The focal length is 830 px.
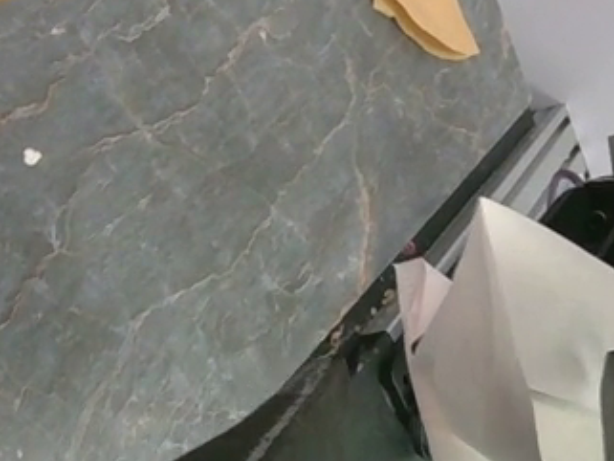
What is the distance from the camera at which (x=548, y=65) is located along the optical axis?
2.436 ft

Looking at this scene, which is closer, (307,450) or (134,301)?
(307,450)

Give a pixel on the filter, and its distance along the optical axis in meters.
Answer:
(521,381), 0.131 meters

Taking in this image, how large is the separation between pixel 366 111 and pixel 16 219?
24.2 centimetres

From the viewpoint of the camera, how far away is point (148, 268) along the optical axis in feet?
1.222

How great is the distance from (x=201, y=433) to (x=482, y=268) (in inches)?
10.51

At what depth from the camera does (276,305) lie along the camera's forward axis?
42.8 centimetres

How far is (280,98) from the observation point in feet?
1.501

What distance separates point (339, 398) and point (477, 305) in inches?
1.11

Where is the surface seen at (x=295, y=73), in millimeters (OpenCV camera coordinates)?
(-4, -86, 470)

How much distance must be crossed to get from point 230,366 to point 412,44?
0.279 meters

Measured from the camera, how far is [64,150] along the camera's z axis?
1.156 ft

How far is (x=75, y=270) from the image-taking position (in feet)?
1.136

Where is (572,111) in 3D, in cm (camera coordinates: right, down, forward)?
(24.9, -11.3, 75.3)

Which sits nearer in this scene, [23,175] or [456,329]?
[456,329]

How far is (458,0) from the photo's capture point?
0.637m

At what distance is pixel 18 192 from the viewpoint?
1.101ft

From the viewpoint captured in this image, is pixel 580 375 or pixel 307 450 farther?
pixel 580 375
